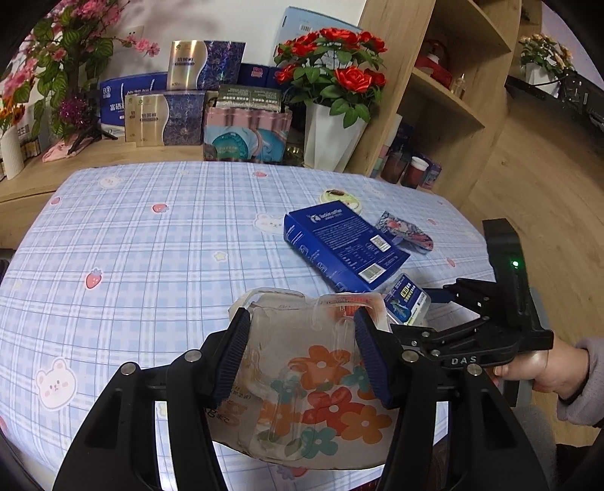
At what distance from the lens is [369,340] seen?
0.302 feet

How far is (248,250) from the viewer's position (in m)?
0.305

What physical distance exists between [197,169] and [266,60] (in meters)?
0.536

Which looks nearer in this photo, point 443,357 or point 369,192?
point 443,357

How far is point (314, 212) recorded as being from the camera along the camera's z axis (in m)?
0.331

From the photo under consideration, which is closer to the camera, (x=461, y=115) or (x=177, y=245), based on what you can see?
(x=177, y=245)

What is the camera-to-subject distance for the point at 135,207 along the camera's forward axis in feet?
1.007

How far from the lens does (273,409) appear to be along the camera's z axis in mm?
96

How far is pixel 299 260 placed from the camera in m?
0.315

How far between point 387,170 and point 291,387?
0.776 meters

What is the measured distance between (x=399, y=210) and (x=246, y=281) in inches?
16.50

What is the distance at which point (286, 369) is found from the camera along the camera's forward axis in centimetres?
10.9

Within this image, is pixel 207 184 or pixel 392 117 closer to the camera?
pixel 207 184

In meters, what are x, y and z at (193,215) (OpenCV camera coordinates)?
(-0.163, -0.055, 0.328)

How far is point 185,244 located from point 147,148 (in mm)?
483

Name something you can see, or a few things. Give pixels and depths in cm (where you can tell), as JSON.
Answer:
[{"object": "crumpled clear plastic package", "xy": [302, 362]}, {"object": "checked blue tablecloth", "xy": [151, 245], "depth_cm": 26.4}]

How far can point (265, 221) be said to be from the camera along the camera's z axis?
1.180 feet

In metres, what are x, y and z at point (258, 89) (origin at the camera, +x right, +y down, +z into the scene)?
(-0.119, -0.467, 0.547)
